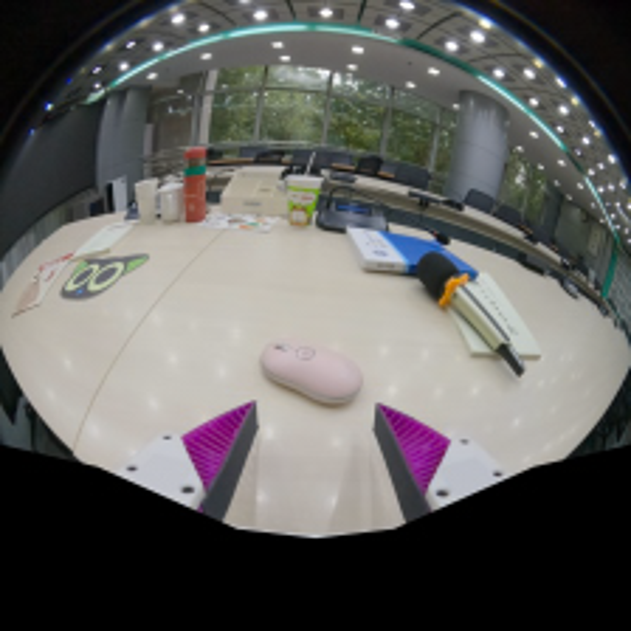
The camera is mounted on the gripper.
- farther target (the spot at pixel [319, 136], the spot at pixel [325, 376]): The spot at pixel [319, 136]
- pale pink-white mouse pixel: [311, 373]
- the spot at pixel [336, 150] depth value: 4.31 metres
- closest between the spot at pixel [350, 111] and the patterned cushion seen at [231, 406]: No patterned cushion in view
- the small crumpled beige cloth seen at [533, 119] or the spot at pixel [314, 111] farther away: Not in view
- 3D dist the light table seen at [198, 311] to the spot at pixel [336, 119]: 5.40 metres
